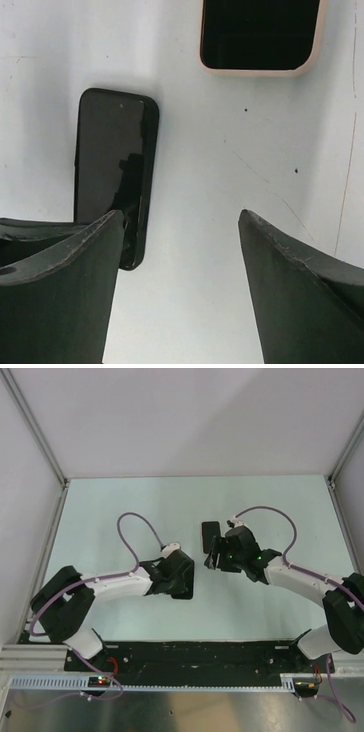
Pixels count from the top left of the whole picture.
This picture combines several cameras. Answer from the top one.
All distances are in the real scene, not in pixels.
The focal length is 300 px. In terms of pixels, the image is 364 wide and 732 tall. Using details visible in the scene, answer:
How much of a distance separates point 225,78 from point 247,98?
0.073 ft

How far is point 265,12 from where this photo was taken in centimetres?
18.6

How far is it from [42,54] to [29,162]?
0.373ft

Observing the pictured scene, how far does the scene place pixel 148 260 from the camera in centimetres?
27.2

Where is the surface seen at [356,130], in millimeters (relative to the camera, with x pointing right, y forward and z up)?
(108, 182, 32)

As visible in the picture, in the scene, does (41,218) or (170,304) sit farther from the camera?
(41,218)

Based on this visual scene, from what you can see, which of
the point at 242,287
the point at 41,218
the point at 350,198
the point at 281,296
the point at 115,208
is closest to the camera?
the point at 281,296

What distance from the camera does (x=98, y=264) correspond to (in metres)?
0.11

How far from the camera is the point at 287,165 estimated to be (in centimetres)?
20.1

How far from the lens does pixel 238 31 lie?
0.20 metres

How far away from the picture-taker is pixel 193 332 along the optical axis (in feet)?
0.87

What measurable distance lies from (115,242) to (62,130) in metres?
0.20

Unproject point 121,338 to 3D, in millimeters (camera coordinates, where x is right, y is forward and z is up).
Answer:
(-64, 308, -163)

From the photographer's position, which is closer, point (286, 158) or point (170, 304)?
point (286, 158)

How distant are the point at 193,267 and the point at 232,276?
35 millimetres

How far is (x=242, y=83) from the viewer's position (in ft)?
0.68

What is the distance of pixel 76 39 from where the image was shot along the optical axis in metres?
0.27
